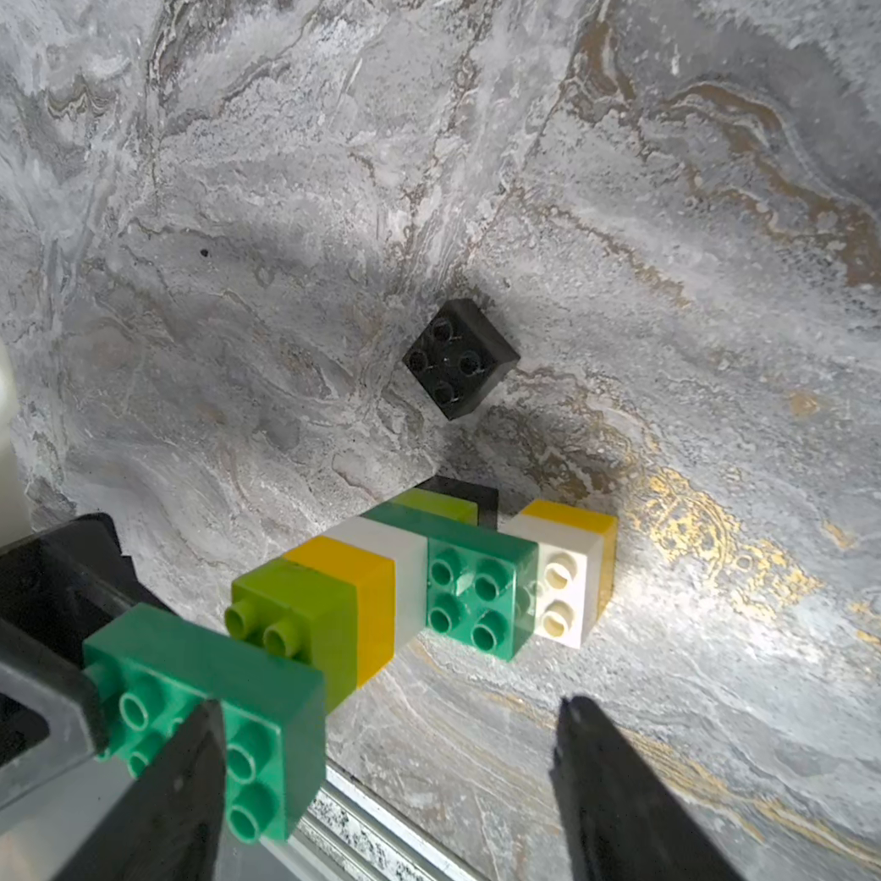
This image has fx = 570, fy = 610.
<question>How far the fingers are from the loose black brick?
[A] 13.7 centimetres
[B] 9.4 centimetres</question>
<answer>A</answer>
